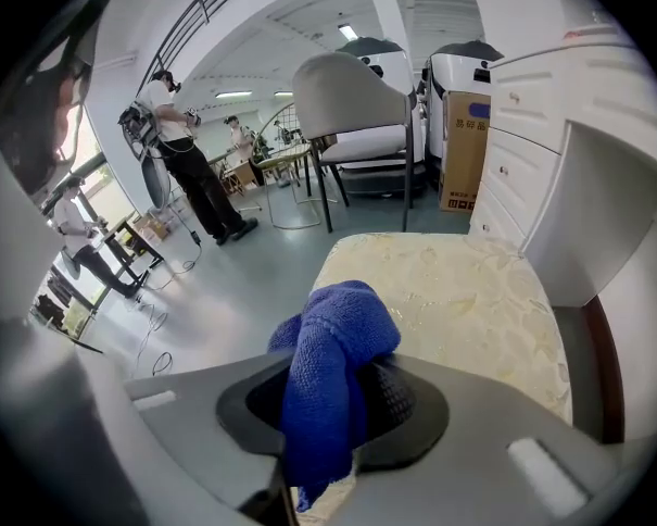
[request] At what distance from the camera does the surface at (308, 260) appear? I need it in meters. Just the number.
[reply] 0.89
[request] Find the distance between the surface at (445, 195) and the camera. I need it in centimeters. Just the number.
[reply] 82
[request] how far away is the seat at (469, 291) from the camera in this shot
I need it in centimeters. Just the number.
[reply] 11
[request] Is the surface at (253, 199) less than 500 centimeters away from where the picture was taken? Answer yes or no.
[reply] Yes.
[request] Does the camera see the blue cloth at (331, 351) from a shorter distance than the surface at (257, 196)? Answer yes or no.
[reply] Yes.
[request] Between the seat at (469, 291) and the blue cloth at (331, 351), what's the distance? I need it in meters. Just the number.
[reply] 0.12
